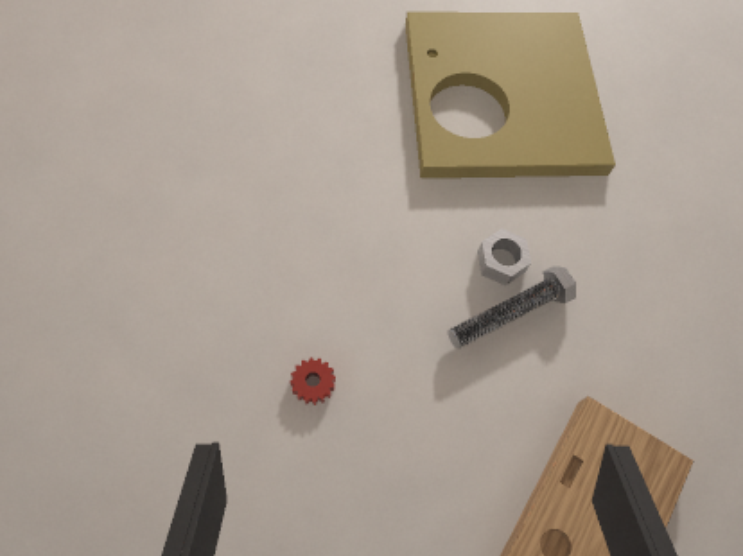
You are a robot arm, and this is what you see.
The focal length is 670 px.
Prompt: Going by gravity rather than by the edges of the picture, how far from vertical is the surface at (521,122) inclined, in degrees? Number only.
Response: 90

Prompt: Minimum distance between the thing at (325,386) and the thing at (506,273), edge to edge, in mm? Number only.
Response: 101

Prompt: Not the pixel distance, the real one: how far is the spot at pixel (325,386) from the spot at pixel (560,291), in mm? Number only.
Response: 137

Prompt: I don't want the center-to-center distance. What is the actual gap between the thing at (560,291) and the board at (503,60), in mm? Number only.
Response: 64

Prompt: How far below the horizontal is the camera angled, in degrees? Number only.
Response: 67

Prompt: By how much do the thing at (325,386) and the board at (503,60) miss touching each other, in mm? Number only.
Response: 128

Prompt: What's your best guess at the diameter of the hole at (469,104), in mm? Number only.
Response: 50

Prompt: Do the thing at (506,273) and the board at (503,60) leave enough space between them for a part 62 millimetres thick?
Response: No

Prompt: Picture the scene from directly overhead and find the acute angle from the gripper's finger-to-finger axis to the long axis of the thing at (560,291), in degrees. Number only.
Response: 29

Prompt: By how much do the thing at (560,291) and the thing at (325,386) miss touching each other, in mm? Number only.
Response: 64

